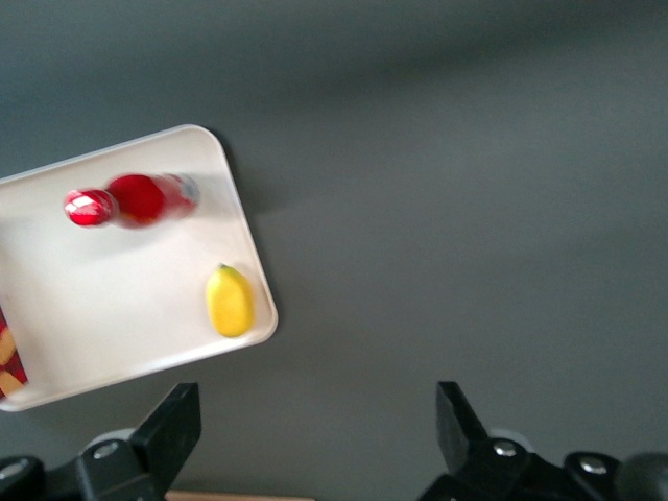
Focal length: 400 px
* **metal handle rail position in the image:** Metal handle rail not found
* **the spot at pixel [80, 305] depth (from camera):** 48 cm
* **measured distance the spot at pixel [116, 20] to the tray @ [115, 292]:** 30 cm
